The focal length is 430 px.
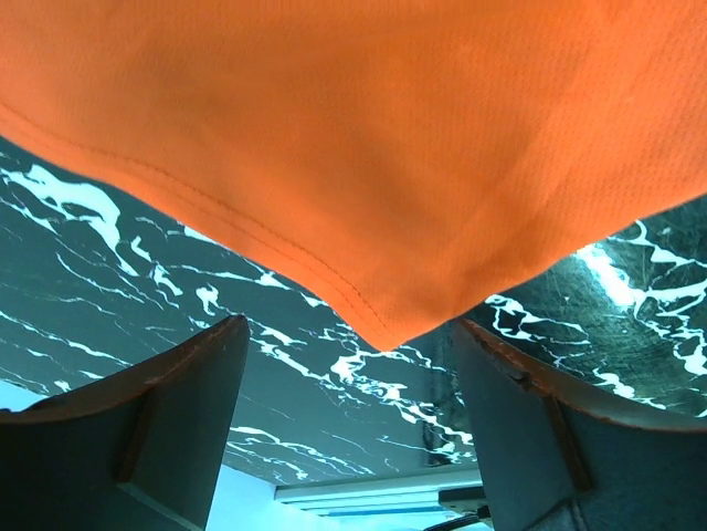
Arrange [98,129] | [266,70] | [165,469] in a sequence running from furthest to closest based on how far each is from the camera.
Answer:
[98,129] → [266,70] → [165,469]

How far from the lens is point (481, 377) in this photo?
0.119 metres

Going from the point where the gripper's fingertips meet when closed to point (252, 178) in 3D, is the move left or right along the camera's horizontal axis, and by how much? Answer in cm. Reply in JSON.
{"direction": "left", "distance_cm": 3.0}

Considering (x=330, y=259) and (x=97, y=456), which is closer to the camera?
(x=97, y=456)

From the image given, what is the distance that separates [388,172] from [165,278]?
4.44 inches

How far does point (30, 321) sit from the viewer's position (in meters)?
0.231

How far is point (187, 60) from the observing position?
0.352 ft

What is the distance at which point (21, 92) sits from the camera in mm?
122

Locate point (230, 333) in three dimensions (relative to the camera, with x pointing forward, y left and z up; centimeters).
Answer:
(12.7, 3.7, -1.9)

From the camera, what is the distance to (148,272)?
0.182 meters

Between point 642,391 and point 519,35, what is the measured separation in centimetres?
18.4

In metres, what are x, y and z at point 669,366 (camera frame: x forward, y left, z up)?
(0.184, -0.136, -0.042)

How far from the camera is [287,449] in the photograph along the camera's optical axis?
13.34 inches

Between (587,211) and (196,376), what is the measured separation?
108 millimetres

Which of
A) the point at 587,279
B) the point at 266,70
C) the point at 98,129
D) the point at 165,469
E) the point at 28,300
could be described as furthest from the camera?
the point at 28,300

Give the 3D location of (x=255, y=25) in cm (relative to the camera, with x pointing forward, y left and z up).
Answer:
(9.8, 2.3, 5.6)

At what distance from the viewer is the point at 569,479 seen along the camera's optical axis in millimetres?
70

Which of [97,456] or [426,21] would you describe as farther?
[426,21]

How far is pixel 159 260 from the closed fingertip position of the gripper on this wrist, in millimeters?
85

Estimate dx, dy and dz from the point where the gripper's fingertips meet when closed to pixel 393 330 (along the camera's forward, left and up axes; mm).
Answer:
(20, -17, -4)

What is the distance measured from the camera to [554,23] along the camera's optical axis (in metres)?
0.091

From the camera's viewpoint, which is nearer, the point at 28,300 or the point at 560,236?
the point at 560,236

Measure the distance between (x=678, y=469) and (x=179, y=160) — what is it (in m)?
0.135

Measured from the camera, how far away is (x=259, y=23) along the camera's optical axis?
0.319 ft

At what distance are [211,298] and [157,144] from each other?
80mm

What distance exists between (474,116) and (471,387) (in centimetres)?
7.7

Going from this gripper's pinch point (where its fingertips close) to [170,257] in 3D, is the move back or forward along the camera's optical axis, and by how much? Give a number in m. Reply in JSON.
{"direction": "forward", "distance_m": 0.023}
